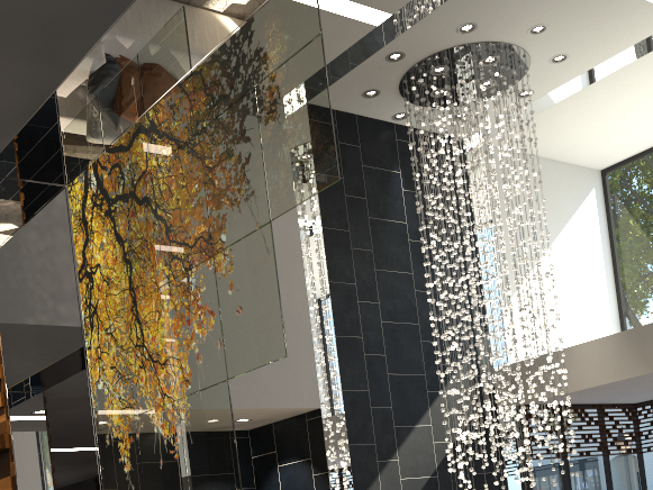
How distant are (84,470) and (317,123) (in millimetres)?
1623

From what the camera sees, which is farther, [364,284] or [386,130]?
[386,130]

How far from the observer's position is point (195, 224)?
4675mm

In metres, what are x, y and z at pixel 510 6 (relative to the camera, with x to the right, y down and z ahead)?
(1.60, -1.99, 9.51)

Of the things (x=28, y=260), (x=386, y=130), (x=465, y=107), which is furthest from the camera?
(x=386, y=130)

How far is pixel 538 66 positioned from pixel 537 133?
5.59 feet

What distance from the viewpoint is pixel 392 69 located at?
33.8ft

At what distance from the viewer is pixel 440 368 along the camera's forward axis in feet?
35.5

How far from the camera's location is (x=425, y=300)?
11.0 m

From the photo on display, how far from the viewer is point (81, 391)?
336 centimetres

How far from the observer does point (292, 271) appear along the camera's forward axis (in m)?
9.90

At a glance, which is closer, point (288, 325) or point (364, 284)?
point (288, 325)

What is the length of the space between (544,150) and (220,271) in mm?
9000

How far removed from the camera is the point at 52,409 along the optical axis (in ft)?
10.7

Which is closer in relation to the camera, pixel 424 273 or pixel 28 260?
pixel 28 260

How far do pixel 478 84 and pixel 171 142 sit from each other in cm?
559

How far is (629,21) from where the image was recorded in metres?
10.1

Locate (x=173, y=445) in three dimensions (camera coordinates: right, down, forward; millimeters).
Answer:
(-752, 954, 4697)

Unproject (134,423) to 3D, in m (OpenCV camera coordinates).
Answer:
(-1.01, 0.90, 5.02)

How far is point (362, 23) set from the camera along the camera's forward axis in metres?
9.42

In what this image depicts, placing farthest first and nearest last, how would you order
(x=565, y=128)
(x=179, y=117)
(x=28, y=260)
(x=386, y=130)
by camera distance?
(x=565, y=128)
(x=386, y=130)
(x=179, y=117)
(x=28, y=260)

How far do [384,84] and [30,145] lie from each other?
757cm

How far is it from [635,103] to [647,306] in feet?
8.51
